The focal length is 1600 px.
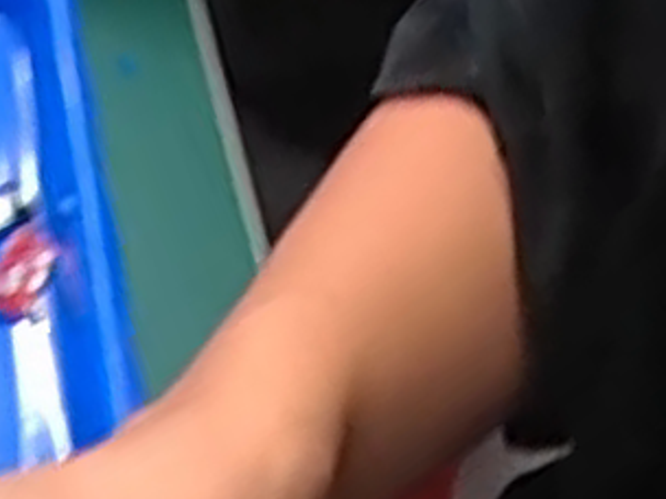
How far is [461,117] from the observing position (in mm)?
447

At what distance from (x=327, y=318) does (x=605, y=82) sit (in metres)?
0.088

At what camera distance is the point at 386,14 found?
808 millimetres

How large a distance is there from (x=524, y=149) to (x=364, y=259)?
0.173ft

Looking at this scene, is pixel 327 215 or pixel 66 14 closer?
pixel 327 215

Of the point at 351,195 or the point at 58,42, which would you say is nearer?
the point at 351,195

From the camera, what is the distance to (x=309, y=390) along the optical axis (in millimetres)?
332

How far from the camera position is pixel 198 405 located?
1.072 ft

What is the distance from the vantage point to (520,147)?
1.369ft

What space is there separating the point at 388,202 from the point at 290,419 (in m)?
0.117

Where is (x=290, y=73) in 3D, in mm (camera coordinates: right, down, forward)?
(-21, -88, 797)

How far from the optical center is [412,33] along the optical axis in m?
0.475

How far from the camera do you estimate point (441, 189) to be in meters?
0.426

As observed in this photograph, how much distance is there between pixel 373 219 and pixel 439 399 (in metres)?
0.053

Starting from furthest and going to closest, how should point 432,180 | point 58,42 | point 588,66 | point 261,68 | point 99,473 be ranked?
point 261,68 → point 58,42 → point 432,180 → point 588,66 → point 99,473

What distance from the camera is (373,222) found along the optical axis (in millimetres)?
419

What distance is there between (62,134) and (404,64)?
14.1cm

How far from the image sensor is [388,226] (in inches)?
16.34

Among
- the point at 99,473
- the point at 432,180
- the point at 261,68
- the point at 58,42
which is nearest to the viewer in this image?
the point at 99,473

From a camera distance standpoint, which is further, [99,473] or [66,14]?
[66,14]

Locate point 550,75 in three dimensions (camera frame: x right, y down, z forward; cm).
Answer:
(5.4, -4.3, 40.4)

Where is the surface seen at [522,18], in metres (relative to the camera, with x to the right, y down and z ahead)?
(0.049, -0.060, 0.419)
